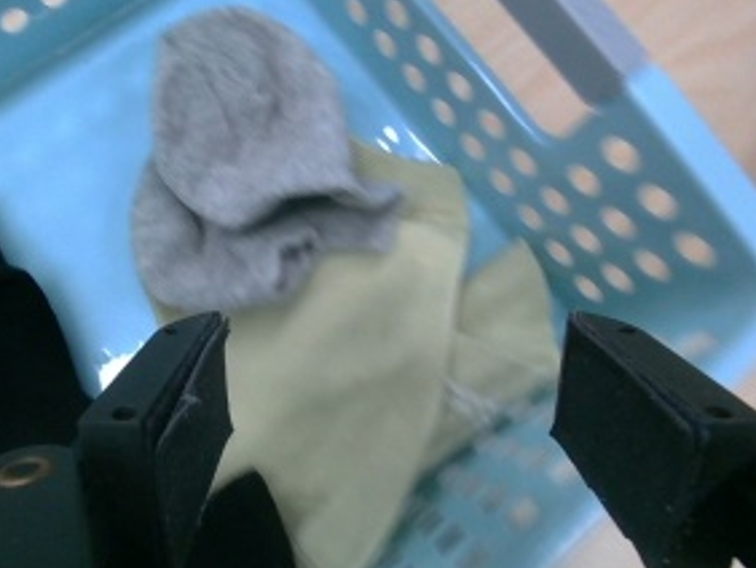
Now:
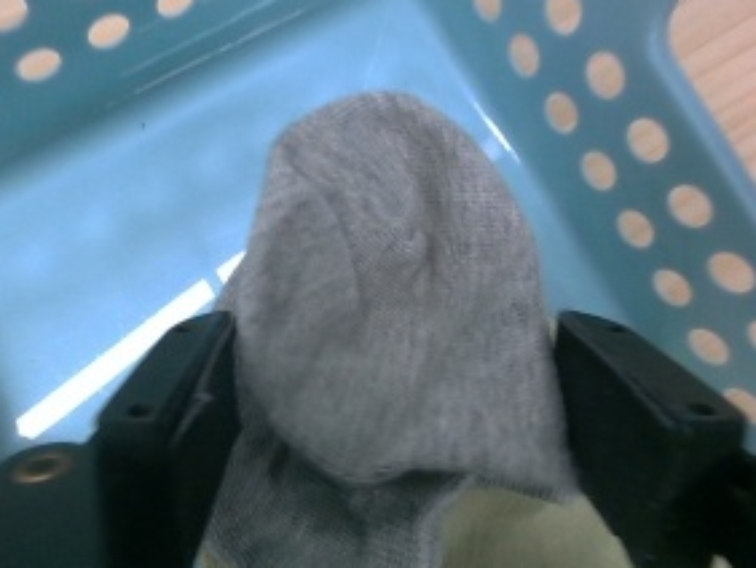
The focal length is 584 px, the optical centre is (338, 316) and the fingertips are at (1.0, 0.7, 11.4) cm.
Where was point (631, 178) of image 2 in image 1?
[400, 43]
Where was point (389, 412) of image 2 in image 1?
[254, 189]
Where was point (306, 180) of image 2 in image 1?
[183, 58]
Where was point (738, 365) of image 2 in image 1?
[487, 152]
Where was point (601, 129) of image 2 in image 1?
[376, 14]
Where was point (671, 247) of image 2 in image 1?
[433, 83]
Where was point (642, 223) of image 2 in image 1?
[415, 72]
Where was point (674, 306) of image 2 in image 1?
[448, 125]
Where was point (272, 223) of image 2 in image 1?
[163, 80]
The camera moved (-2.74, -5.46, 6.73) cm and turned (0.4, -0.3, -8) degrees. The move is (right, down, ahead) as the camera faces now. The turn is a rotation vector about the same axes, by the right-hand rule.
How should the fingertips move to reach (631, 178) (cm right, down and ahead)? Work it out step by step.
In image 1: (400, 43)
Lens distortion: small
Corrected for the turn = (400, 43) rotated by (-0.4, 0.3, 8) degrees = (440, 59)
Disparity in x = 440 - 631 = -191 px
Pixels from centre = 440 - 338 = 102 px
Depth = (focal length * move right - pixels from centre * move ahead) / disparity = (584 * (-2.74) - 102 * 6.73) / (-191) = (-1600.16 - 686.46) / (-191) = -2286.62 / (-191) = 12.0 cm
Right of the camera = (x - centre x) * depth / focal length = (631 - 338) * 12.0 / 584 = 6.0 cm
Down from the camera = (y - centre y) * depth / focal length = (178 - 316) * 12.0 / 584 = -2.8 cm
Offset = (right, down, depth) - fingertips = (6.0, -2.8, 12.0) - (1.0, 0.7, 11.4) = (5.0, -3.5, 0.6) cm
Between the fingers? no
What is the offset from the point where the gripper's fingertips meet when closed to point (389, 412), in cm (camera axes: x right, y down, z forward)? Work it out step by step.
In image 1: (254, 189)
Lens distortion: small
Corrected for the turn = (254, 189) rotated by (-0.4, 0.3, 8) degrees = (275, 183)
Disparity in y = 183 - 412 = -229 px
Pixels from centre = 183 - 316 = -133 px
Depth = (focal length * move down - pixels from centre * move ahead) / disparity = (584 * (-5.46) - (-133) * 6.73) / (-229) = (-3188.64 - (-895.09)) / (-229) = -2293.55 / (-229) = 10.0 cm
Right of the camera = (x - centre x) * depth / focal length = (389 - 338) * 10.0 / 584 = 0.9 cm
Down from the camera = (y - centre y) * depth / focal length = (412 - 316) * 10.0 / 584 = 1.6 cm
Offset = (right, down, depth) - fingertips = (0.9, 1.6, 10.0) - (1.0, 0.7, 11.4) = (-0.1, 0.9, -1.4) cm
Between the fingers? yes
